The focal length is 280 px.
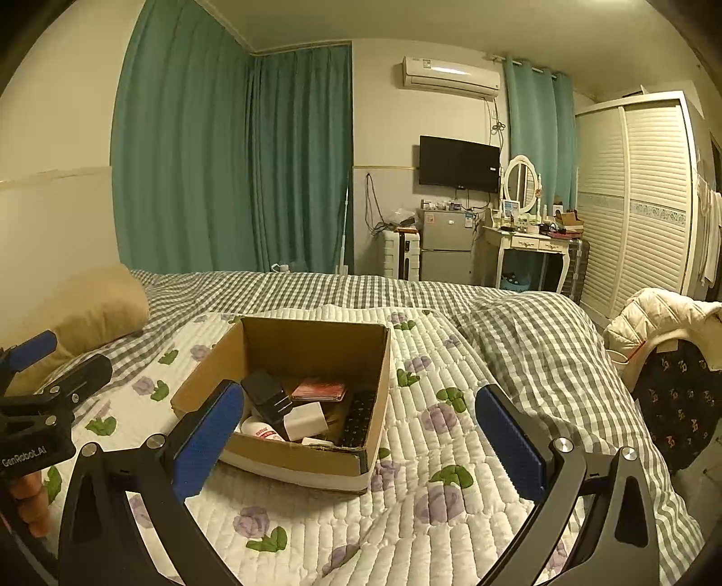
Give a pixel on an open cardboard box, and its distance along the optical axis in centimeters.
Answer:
(293,458), 21.4 centimeters

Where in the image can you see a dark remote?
(359, 417)

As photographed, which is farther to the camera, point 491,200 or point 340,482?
point 491,200

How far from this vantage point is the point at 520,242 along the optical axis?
1.864 metres

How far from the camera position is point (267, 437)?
11.22 inches

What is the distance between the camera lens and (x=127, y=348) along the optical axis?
0.321 m

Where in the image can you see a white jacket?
[664,311]

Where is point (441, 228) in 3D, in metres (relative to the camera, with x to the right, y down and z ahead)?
(0.601, -0.551, 1.958)

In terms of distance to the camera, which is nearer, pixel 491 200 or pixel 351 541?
pixel 351 541

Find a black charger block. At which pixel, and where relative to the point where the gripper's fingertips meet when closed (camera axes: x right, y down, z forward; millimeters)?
[267, 397], offset (-113, 77, 179)

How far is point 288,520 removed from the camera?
0.219m

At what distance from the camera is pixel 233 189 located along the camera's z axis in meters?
1.895

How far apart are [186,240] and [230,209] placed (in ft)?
2.071

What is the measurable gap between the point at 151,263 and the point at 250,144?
1.541 m

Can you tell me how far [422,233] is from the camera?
1.982m

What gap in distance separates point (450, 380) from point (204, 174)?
183.3 centimetres

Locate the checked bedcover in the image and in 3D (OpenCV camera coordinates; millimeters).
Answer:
(533, 343), at (228, 53, 314)

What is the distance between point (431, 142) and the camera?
1982 millimetres

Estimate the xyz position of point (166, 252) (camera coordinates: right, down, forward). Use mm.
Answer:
(-1048, -272, 1223)

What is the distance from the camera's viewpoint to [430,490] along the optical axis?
0.203 meters

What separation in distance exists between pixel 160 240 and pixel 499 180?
254.7 centimetres

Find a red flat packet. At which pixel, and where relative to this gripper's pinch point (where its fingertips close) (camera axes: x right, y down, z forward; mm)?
[319, 389], offset (-58, 84, 243)

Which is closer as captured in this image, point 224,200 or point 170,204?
point 170,204
